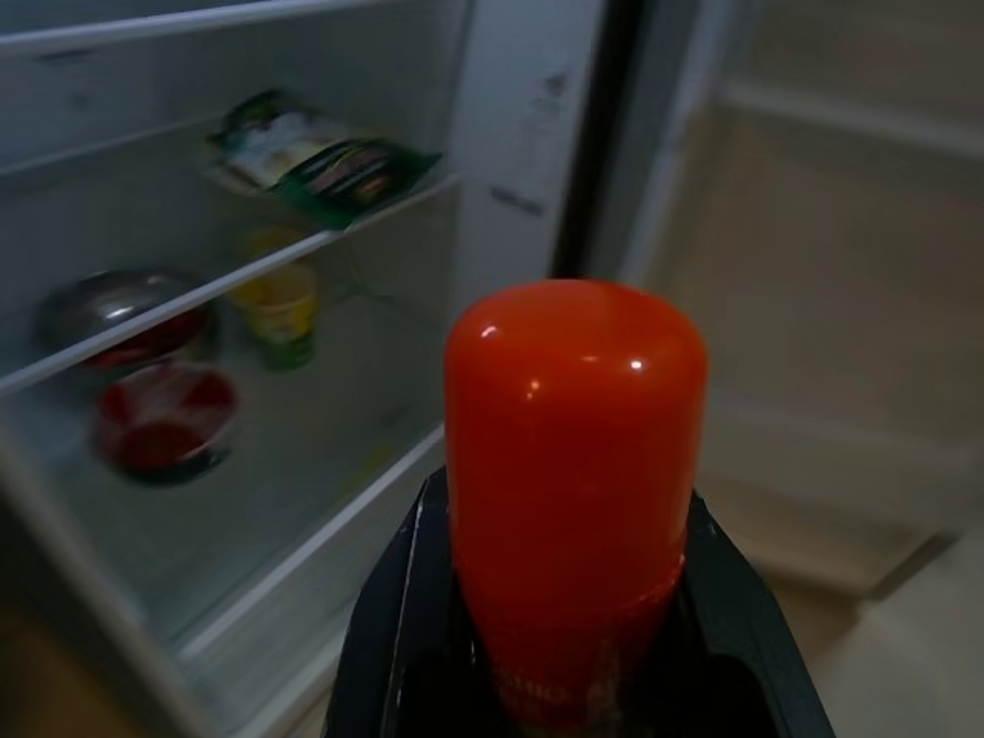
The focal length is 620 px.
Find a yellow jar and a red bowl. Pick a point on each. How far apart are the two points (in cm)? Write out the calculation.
Yellow jar: pixel (283, 308), depth: about 68.0 cm
Red bowl: pixel (162, 418), depth: about 63.2 cm
Offset in the image plane: about 16.0 cm
Depth offset = 68.0 - 63.2 = 4.8 cm
Straight-line distance = sqrt(offset in the image plane^2 + depth offset^2) = sqrt(16.0^2 + 4.8^2) = 16.7 cm
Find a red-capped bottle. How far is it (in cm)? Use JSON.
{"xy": [574, 448], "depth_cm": 5.9}
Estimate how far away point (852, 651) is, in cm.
87.9
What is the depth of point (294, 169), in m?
0.59
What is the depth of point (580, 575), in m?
0.06
